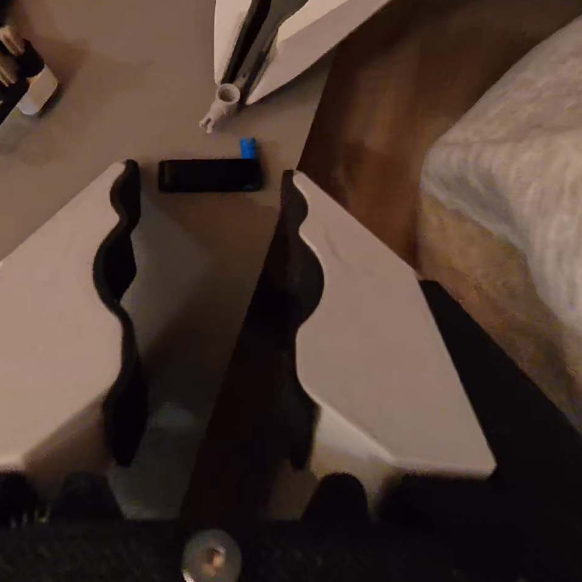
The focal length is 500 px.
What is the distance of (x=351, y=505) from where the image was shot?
0.064 metres

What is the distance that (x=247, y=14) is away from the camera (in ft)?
0.420

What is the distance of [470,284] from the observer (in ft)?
0.476

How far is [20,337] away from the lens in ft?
0.251

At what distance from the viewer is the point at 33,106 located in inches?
5.24

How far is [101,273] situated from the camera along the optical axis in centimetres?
9.1

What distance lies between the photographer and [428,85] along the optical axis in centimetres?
18.1

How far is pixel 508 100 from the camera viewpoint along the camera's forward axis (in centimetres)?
16.4

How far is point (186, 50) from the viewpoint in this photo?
15.3 centimetres
